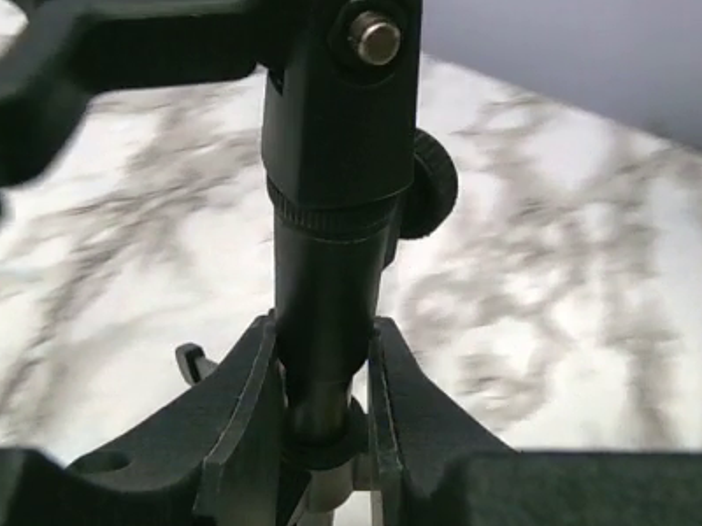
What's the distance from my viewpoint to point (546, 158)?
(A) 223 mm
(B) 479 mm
(B)
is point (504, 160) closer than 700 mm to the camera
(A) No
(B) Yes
(B)
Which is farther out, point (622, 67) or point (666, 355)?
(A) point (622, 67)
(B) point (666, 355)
(A)
